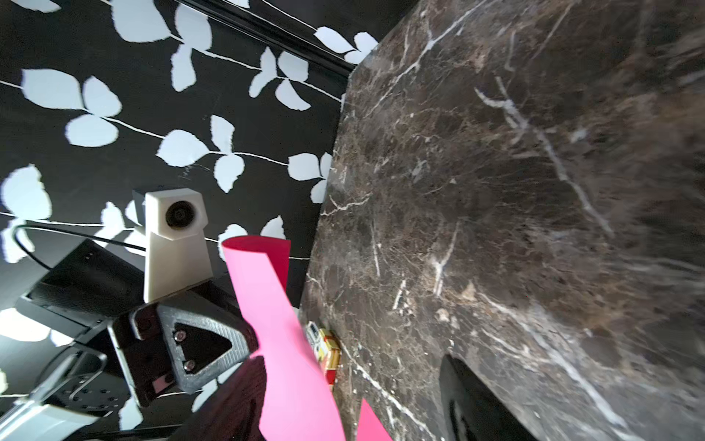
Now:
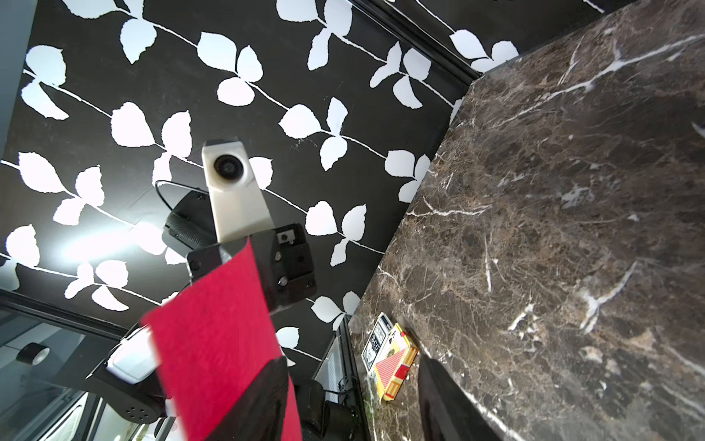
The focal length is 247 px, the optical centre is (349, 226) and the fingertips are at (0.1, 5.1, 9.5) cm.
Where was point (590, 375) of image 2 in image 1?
[444, 336]
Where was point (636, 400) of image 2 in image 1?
[470, 348]
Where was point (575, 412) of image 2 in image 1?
[438, 374]
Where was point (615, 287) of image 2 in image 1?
[449, 249]
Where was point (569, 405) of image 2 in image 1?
[434, 369]
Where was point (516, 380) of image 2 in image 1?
[402, 356]
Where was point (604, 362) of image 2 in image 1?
[450, 320]
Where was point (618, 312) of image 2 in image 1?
[453, 271]
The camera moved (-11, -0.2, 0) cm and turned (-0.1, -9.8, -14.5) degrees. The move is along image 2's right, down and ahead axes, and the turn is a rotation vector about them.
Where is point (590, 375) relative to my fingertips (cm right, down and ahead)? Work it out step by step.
Match in image 1: (444, 336)
Lens distortion: small
Without the rotation = (444, 336) rotated by (0.1, 9.8, 14.5) degrees = (462, 371)
Shift in x = 462 - 590 = -128 px
Pixels from centre = 462 - 349 = 113 px
Depth = (focal length × move right - pixels from centre × move ahead) / shift = (247 × (-11) - 113 × 0) / (-128) = (-2717 - 0) / (-128) = -2717 / (-128) = 21.2 cm
Right of the camera ≈ 20.9 cm
Down from the camera ≈ 11.9 cm
Offset = (right, down, depth) - fingertips = (20.9, 11.9, 21.2) - (0.1, 5.1, 9.5) = (20.8, 6.8, 11.7) cm
If I closed now, would that point be between the fingertips? no
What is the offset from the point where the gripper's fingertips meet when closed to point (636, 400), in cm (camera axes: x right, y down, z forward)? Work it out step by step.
Match in image 1: (470, 348)
Lens distortion: small
Without the rotation = (470, 348) rotated by (0.1, 9.8, 14.5) degrees = (488, 393)
Shift in x = 488 - 636 = -148 px
Pixels from centre = 488 - 349 = 139 px
Depth = (focal length × move right - pixels from centre × move ahead) / shift = (247 × (-11) - 139 × 0) / (-148) = (-2717 - 0) / (-148) = -2717 / (-148) = 18.4 cm
Right of the camera ≈ 21.5 cm
Down from the camera ≈ 12.1 cm
Offset = (right, down, depth) - fingertips = (21.5, 12.1, 18.4) - (0.1, 5.1, 9.5) = (21.4, 7.0, 8.9) cm
If I closed now, would that point be between the fingertips? no
